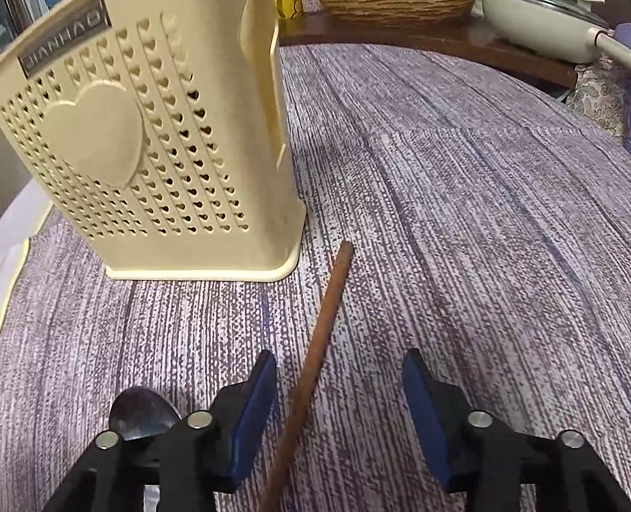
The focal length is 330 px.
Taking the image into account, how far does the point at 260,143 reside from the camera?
0.12m

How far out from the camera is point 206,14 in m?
0.07

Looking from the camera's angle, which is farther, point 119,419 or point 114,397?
point 114,397

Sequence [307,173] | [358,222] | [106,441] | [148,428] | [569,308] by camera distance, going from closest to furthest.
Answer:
[106,441], [148,428], [569,308], [358,222], [307,173]

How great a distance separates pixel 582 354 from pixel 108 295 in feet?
0.88

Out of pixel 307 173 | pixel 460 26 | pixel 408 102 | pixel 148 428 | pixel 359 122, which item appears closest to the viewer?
pixel 148 428

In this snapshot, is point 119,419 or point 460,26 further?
point 460,26

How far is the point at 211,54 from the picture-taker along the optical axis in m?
0.08

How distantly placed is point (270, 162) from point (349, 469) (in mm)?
125

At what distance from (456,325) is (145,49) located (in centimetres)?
16.3

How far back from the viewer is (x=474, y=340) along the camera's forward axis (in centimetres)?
13.1

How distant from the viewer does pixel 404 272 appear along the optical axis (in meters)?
0.16

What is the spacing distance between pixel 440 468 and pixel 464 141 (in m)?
0.24

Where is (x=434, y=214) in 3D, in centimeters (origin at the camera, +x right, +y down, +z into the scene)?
(7.0, -2.5, 18.4)

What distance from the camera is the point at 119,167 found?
0.374 ft

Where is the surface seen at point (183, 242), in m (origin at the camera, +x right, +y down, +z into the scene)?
(-0.065, -0.007, 0.153)

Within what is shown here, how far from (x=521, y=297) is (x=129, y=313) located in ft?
0.70

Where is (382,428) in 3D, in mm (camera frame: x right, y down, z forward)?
(25, 67, 114)

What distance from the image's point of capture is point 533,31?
0.39 meters

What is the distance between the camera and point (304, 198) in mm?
208

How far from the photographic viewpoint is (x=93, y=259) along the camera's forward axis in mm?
201

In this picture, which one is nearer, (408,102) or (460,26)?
(408,102)

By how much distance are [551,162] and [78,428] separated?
1.219ft
